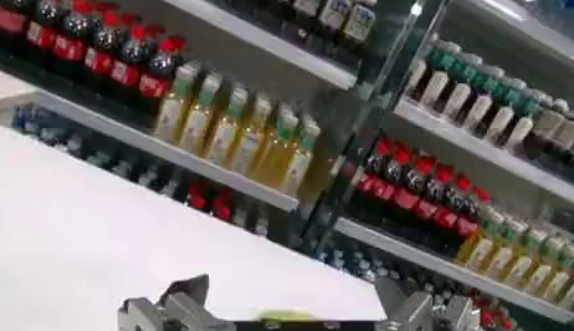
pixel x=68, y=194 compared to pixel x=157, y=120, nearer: pixel x=68, y=194
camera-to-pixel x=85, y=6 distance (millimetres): 981
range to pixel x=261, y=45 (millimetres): 1035
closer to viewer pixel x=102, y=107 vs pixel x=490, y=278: pixel x=102, y=107
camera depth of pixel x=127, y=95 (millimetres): 1020
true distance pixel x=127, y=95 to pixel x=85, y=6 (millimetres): 227
